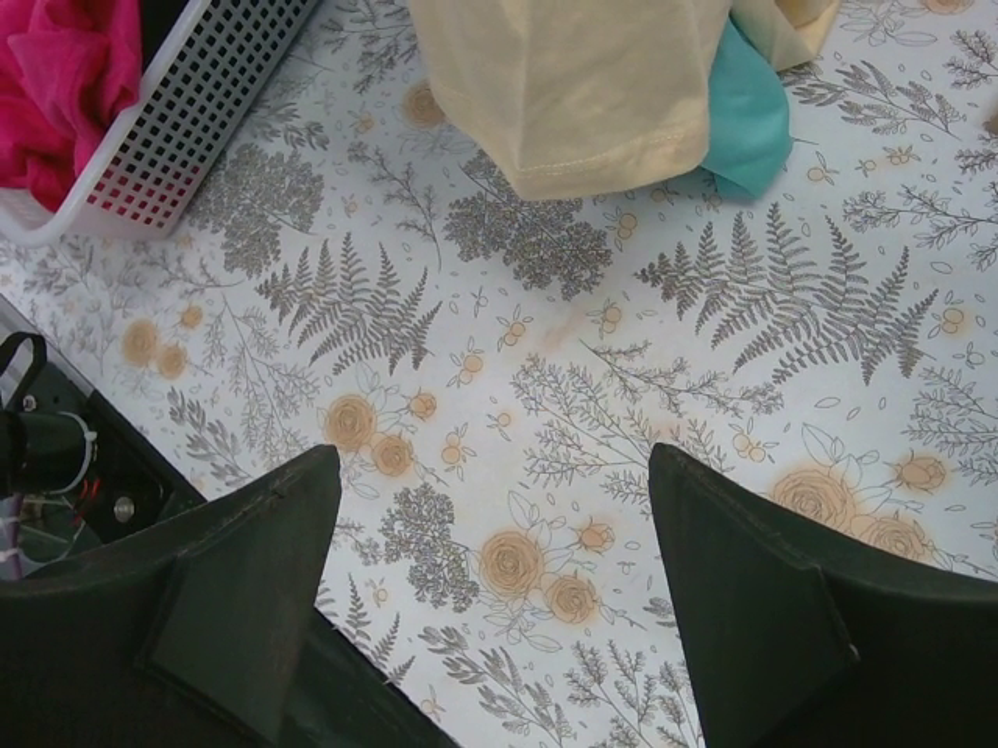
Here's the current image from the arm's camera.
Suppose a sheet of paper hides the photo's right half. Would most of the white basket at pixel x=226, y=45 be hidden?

No.

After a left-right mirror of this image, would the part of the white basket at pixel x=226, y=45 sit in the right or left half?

Right.

